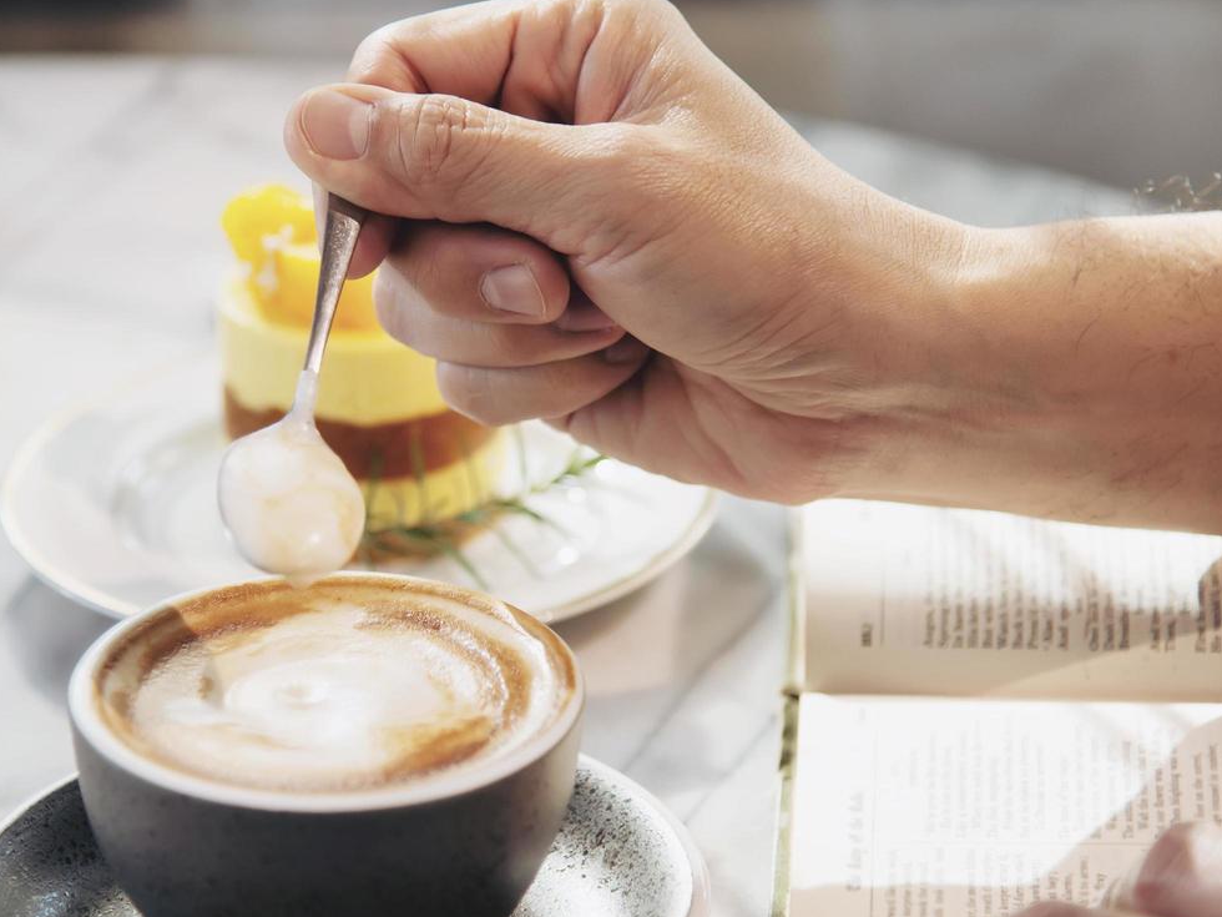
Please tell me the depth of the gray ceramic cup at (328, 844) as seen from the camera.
466 millimeters
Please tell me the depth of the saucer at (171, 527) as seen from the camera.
694 millimeters
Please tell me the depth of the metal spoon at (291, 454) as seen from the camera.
567 millimeters
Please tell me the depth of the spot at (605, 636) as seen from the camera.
651 millimeters
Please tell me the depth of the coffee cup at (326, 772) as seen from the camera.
479 millimeters
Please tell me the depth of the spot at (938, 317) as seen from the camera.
627 millimeters
